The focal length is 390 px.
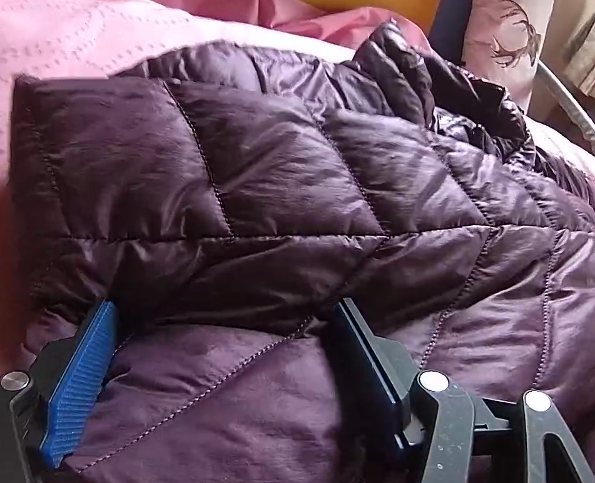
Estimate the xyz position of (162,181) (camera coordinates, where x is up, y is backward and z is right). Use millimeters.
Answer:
(18, -110, -40)

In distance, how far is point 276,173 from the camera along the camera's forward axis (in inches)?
4.90

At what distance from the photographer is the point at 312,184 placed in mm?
126

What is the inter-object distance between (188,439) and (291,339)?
4.1cm

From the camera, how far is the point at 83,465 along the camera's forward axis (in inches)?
2.74

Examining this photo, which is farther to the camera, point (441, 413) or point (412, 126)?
point (412, 126)

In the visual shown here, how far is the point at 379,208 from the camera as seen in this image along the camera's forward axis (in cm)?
13.1

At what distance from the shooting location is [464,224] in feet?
0.46

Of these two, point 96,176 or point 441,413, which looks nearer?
point 441,413

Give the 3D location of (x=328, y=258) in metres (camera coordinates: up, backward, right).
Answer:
(-0.005, -0.116, 0.009)

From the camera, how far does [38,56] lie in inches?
7.47

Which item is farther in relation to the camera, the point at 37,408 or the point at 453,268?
the point at 453,268

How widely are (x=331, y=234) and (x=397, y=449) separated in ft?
0.22

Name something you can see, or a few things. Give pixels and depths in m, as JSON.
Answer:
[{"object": "purple quilted puffer jacket", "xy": [320, 198], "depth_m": 0.124}]

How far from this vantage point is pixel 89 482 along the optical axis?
0.07m

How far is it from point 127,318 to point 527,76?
3.769ft

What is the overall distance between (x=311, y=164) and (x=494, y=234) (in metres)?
0.08

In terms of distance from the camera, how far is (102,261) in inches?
3.90
